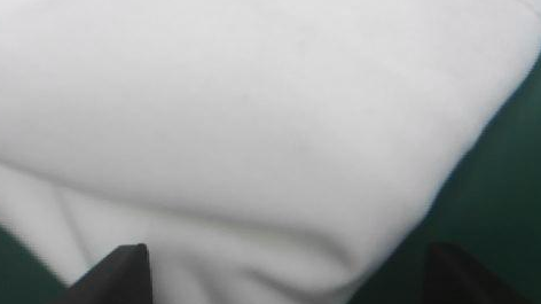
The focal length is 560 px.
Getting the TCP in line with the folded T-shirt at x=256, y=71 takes 0.006 metres to the left and 0.042 metres up.
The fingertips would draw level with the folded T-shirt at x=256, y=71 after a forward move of 0.021 metres.
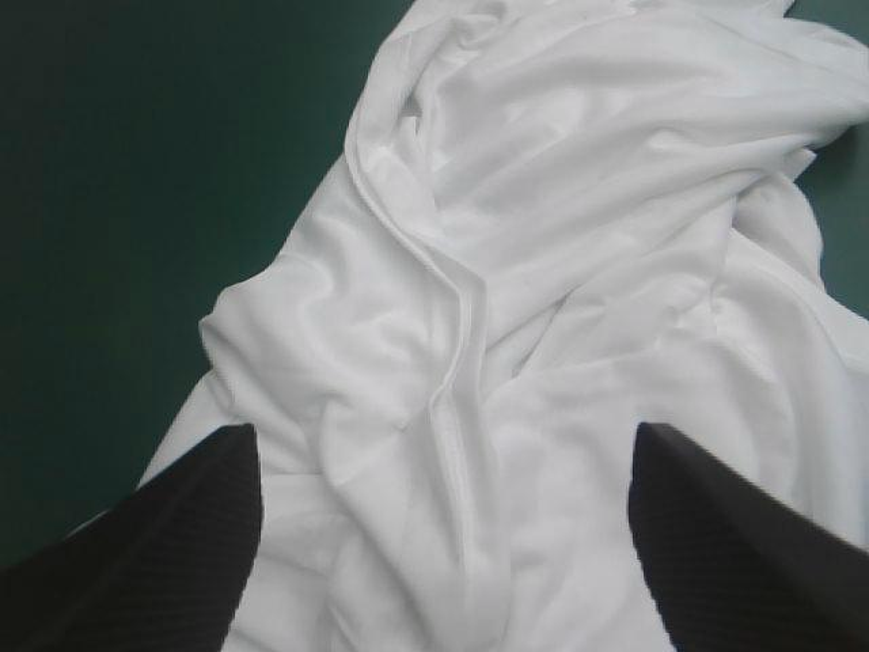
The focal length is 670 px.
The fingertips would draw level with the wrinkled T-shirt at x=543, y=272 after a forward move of 0.210 metres.
